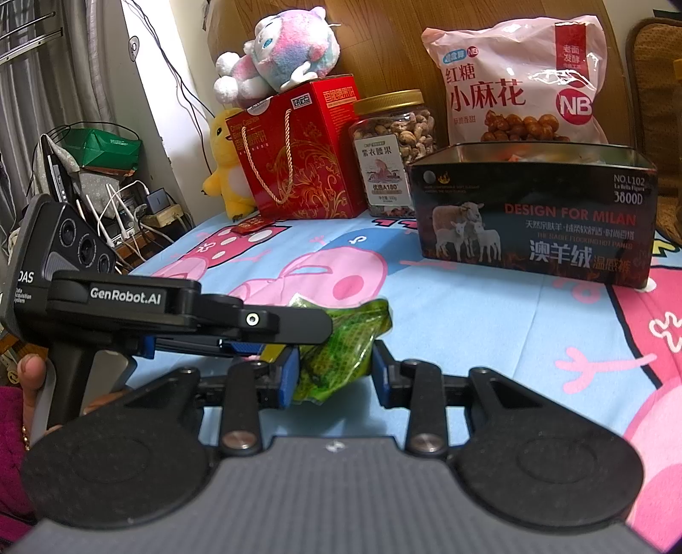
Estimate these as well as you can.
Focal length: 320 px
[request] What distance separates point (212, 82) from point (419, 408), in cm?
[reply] approximately 84.9 cm
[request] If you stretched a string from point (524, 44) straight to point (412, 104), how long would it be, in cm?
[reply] approximately 16.0 cm
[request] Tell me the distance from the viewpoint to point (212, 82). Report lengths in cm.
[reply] approximately 65.8 cm
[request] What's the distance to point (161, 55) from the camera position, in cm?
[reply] approximately 60.5 cm
